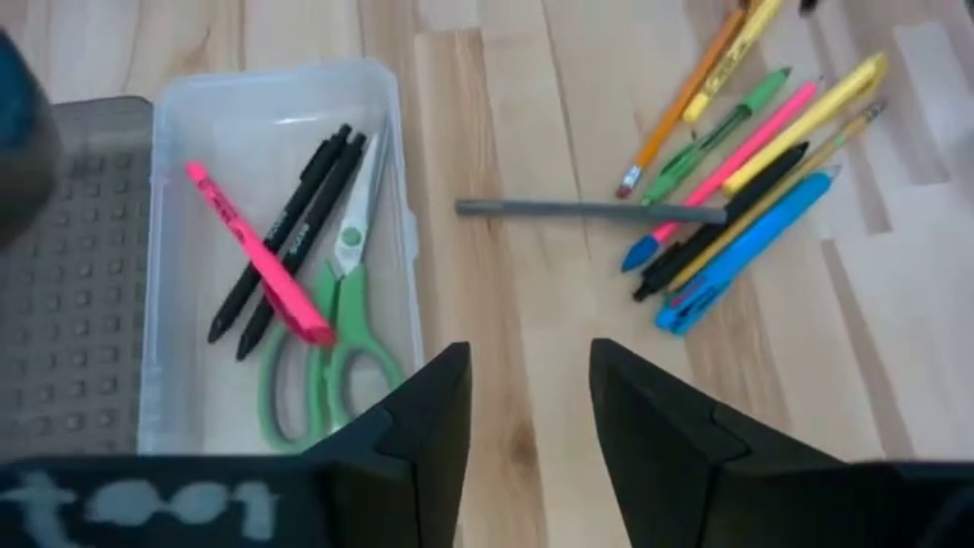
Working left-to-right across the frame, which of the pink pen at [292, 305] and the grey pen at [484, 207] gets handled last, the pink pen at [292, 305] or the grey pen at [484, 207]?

The grey pen

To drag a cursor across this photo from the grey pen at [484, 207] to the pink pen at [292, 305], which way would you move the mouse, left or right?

Left

